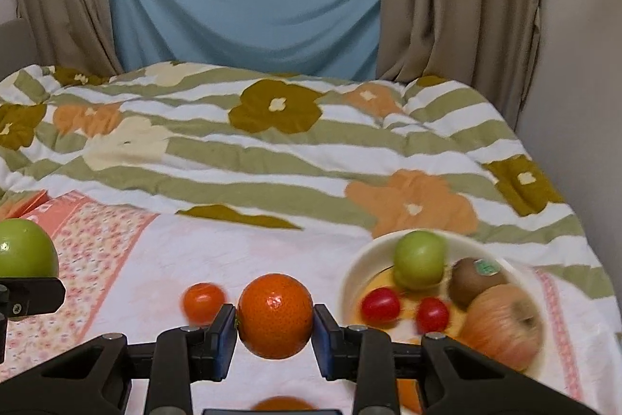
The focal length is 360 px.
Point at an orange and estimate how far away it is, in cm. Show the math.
Location: (274, 310)
Opposite edges: (274, 273), (274, 359)
Size in pixels = 359 − 273 = 86 px
Actual size ≈ 3.4 cm
Depth = focal length × actual size ÷ size in pixels = 360 × 3.4 ÷ 86 = 14.2 cm
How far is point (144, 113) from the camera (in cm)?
95.0
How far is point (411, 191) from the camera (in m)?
0.71
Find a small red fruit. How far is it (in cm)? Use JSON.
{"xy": [380, 306], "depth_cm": 27.3}
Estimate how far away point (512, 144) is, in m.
0.82
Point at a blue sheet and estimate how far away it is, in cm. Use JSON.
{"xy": [256, 2], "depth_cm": 122.4}
